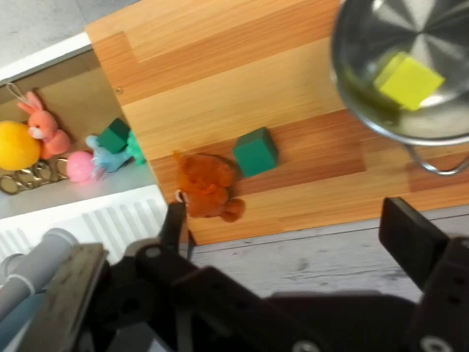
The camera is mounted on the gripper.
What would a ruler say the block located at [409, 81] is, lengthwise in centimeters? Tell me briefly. It comes to about 4.1 cm.
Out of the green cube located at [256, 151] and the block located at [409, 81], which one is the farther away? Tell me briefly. The green cube is farther.
